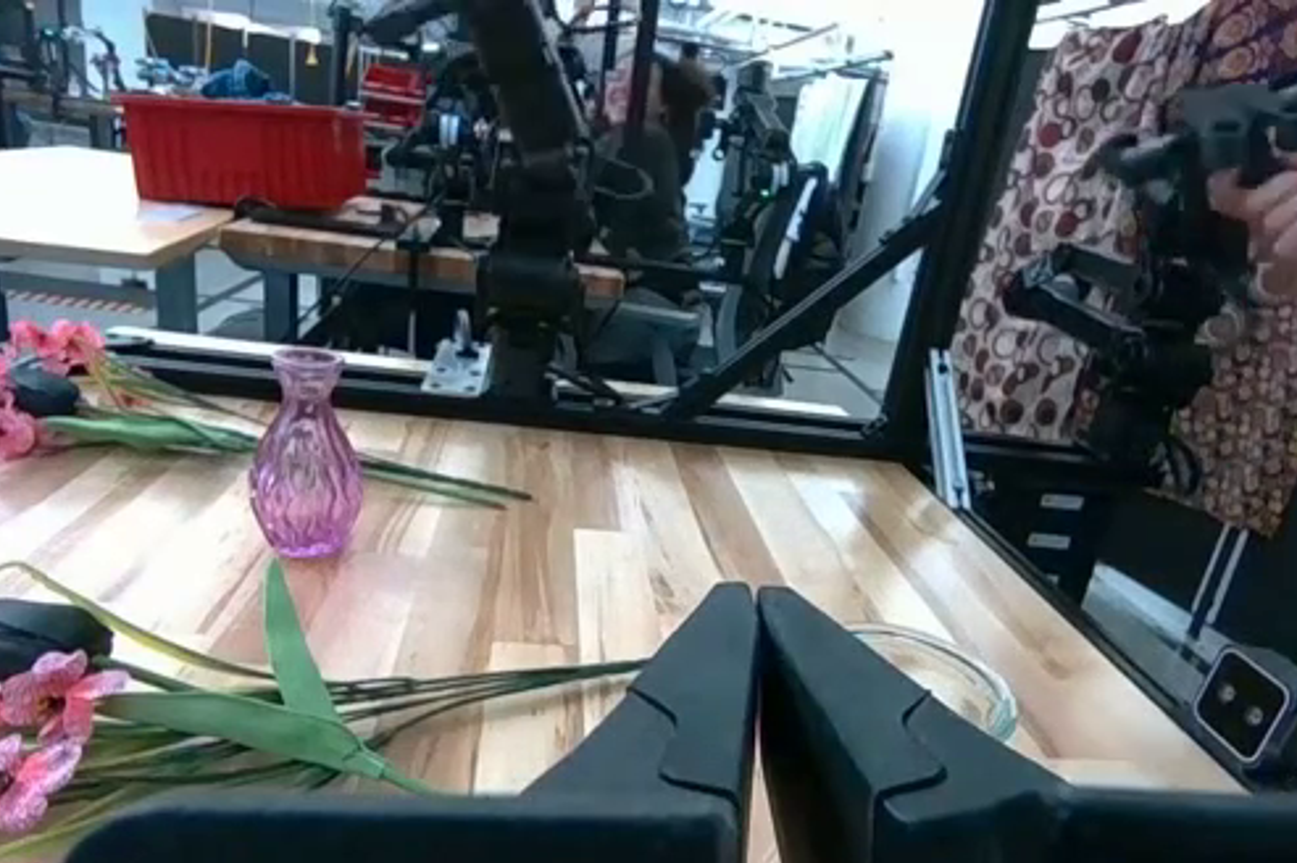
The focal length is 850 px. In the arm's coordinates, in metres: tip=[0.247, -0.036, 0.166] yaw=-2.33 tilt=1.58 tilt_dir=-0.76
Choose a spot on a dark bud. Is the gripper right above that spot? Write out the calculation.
Dark bud: at (30, 635)
Going straight down, the gripper lands: below the image
Gap right in the image ≈ -0.230 m
Gap up in the image ≈ 0.169 m
Image right, in the arm's axes = (cos(yaw), sin(yaw)) = (cos(-2.33), sin(-2.33)) = (-0.688, -0.725)
Image up, in the arm's axes = (-sin(yaw), cos(yaw)) = (0.725, -0.688)
Move = gap right * image right + gap up * image up = -0.230 * (-0.688, -0.725) + 0.169 * (0.725, -0.688) = (0.281, 0.050) m
Goal = tip + move = (0.247, -0.036) + (0.281, 0.050) = (0.528, 0.014) m
Distance to move = sqrt(0.281^2 + 0.050^2) = 0.285 m
Lined up (within 0.02 m)? 0.285 >= 0.02, so no
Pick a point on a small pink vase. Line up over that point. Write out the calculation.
Small pink vase: at (309, 459)
Going straight down, the gripper lands: below the image
Gap right in the image ≈ -0.203 m
Gap up in the image ≈ 0.345 m
Image right, in the arm's axes = (cos(yaw), sin(yaw)) = (cos(-2.33), sin(-2.33)) = (-0.688, -0.725)
Image up, in the arm's axes = (-sin(yaw), cos(yaw)) = (0.725, -0.688)
Move = gap right * image right + gap up * image up = -0.203 * (-0.688, -0.725) + 0.345 * (0.725, -0.688) = (0.390, -0.090) m
Goal = tip + move = (0.247, -0.036) + (0.390, -0.090) = (0.637, -0.126) m
Distance to move = sqrt(0.390^2 + (-0.090)^2) = 0.400 m
Lined up to begin with (within 0.02 m)? 0.400 >= 0.02, so no
